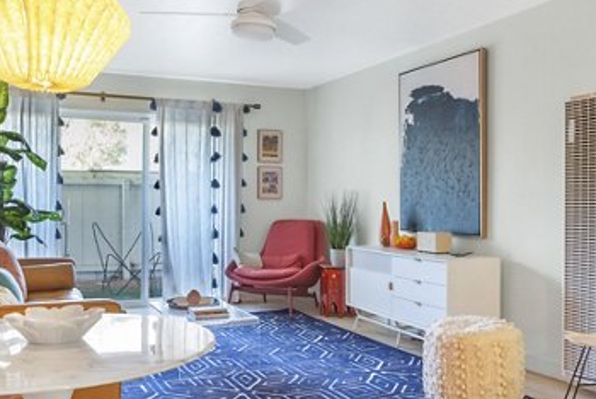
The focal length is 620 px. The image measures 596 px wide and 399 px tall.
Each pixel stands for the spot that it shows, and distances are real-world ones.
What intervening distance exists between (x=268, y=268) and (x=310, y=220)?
2.36ft

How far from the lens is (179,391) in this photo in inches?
147

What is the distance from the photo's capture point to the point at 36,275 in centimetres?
495

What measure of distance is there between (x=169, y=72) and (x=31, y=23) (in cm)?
482

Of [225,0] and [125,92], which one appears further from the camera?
[125,92]

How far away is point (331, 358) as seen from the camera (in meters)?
4.51

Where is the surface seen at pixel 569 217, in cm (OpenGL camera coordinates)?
(163, -11, -368)

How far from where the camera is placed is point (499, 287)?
172 inches

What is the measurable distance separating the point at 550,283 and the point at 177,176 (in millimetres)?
4033

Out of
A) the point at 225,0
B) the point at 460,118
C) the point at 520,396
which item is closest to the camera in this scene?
the point at 520,396

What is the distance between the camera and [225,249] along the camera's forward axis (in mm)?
6851

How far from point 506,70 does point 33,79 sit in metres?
3.44

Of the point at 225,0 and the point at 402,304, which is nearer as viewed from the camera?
the point at 225,0

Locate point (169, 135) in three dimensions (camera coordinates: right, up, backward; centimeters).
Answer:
(-137, 68, -665)

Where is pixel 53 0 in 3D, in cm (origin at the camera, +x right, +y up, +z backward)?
(-70, 57, -180)

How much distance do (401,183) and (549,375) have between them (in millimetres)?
2166

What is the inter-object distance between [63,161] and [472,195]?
418cm

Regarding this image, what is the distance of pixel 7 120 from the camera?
19.9 ft

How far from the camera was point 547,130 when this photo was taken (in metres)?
4.05

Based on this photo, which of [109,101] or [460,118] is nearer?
[460,118]

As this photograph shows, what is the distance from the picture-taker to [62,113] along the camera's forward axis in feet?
21.1

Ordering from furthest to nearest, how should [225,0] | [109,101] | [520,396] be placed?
[109,101] → [225,0] → [520,396]

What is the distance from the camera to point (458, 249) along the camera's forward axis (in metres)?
4.82
